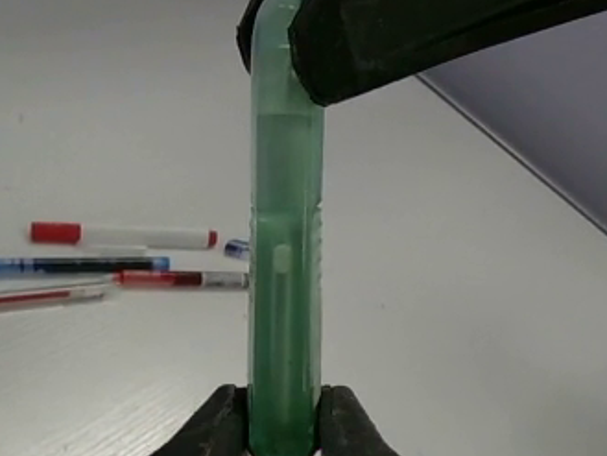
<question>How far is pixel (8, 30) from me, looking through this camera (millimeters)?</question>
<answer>608 millimeters</answer>
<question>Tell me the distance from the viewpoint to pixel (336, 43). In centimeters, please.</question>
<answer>11.6 centimeters</answer>
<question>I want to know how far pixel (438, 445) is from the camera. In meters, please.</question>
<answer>0.447 meters</answer>
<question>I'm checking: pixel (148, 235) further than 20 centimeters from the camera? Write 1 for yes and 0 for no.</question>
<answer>1</answer>
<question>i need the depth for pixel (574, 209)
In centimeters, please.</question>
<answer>71.0 centimeters</answer>
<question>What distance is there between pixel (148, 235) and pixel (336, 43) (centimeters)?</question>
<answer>39.2 centimeters</answer>
